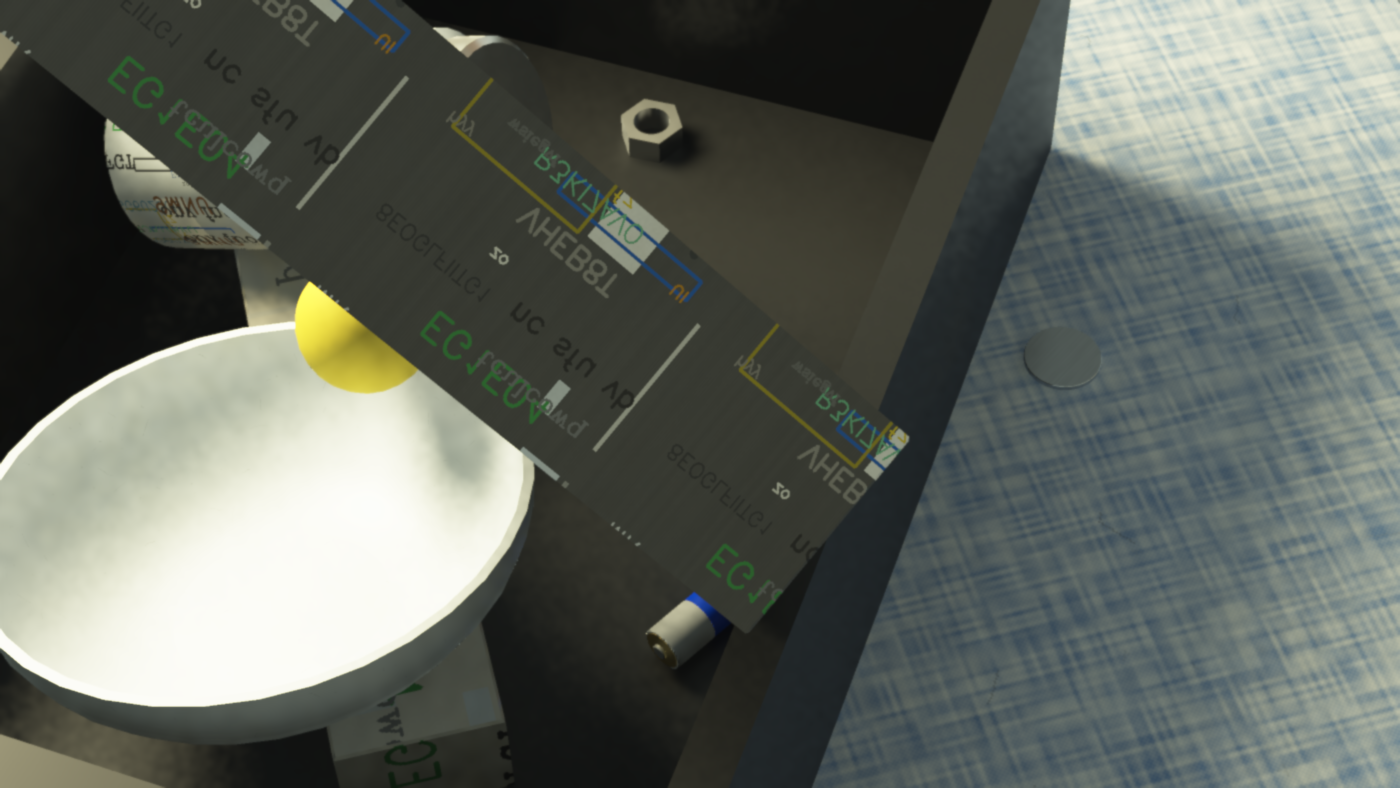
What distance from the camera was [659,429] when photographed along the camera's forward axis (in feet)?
1.870

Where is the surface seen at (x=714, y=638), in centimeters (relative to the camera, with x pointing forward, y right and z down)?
(78.3, 0.4, 7.4)

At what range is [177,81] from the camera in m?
0.532

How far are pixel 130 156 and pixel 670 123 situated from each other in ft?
0.646

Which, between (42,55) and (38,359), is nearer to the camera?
(42,55)

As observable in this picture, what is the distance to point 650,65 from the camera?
0.929 m

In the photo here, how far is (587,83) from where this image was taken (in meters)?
0.929

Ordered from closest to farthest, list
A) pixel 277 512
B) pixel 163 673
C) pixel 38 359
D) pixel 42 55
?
pixel 42 55 < pixel 163 673 < pixel 277 512 < pixel 38 359

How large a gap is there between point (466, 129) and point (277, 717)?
0.603 feet

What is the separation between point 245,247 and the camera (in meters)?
0.811

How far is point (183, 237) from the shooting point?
0.813 metres

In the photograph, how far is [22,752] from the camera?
2.062 feet

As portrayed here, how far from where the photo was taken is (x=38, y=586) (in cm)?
72.6

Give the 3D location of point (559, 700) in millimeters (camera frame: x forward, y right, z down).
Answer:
(771, -42, 91)

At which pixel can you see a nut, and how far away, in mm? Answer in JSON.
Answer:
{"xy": [652, 142], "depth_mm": 897}

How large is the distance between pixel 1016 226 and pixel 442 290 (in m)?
0.360

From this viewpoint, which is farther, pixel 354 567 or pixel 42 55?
pixel 354 567

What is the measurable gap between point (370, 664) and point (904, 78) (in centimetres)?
33.2
